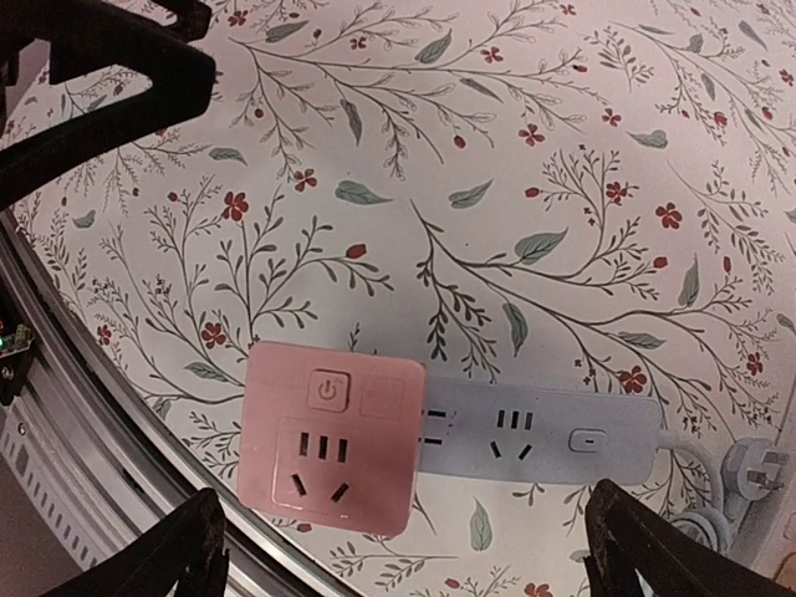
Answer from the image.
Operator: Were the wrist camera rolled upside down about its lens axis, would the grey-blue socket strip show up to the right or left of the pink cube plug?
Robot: left
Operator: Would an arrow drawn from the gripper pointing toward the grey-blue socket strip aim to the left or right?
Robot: right
